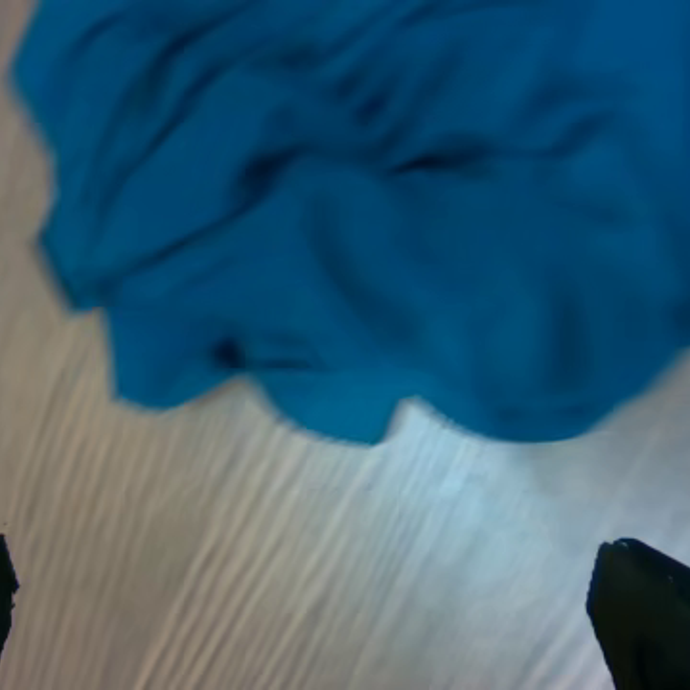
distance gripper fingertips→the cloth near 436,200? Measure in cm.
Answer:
18.7 centimeters
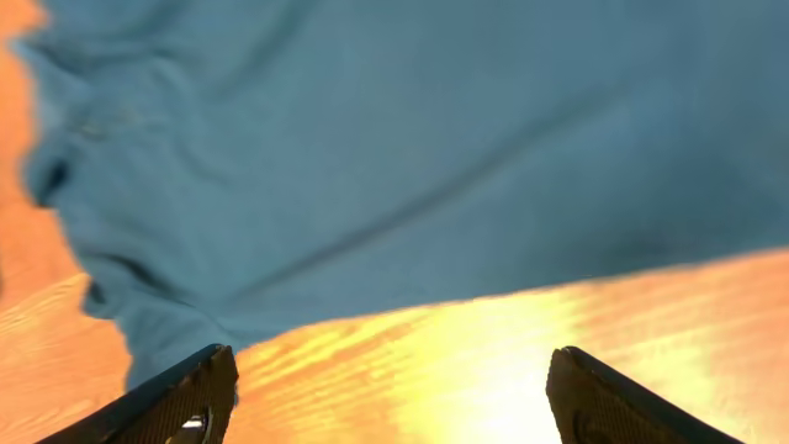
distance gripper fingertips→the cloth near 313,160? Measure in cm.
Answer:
26.0 centimeters
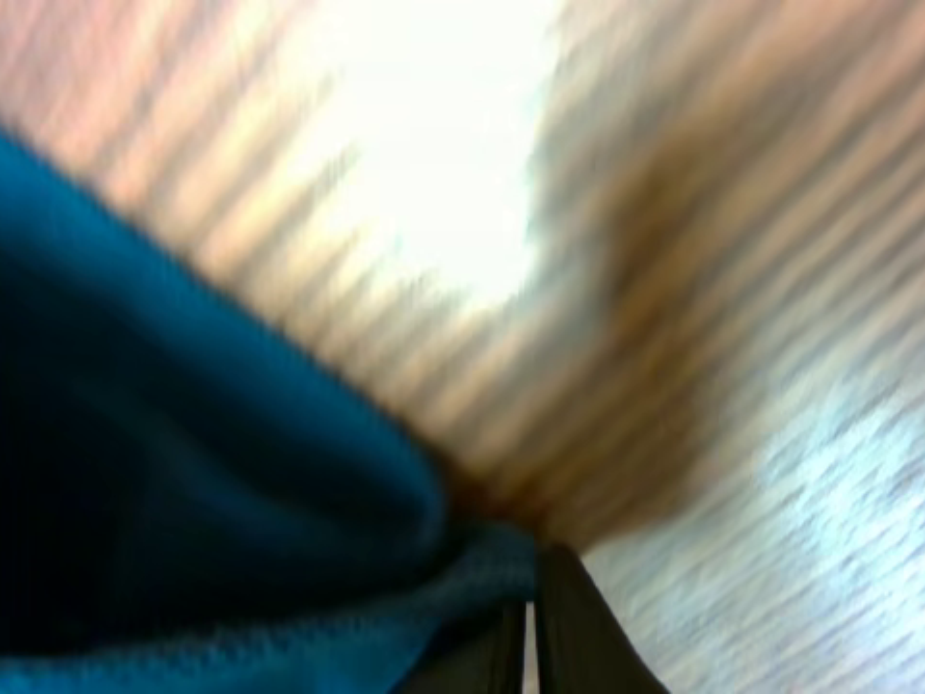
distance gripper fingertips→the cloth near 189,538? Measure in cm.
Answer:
5.3 centimeters
